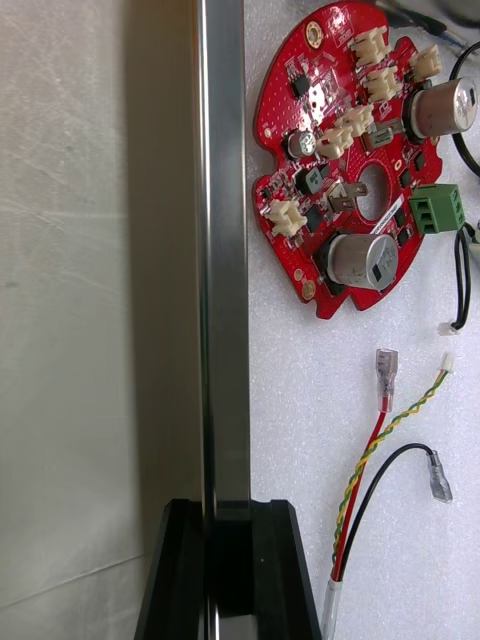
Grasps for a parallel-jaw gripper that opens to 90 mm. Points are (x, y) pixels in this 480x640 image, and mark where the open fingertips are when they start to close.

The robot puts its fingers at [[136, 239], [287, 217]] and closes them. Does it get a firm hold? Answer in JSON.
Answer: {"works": false, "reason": "misses"}

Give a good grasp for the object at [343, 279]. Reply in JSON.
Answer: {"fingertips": [[349, 202], [351, 318]]}

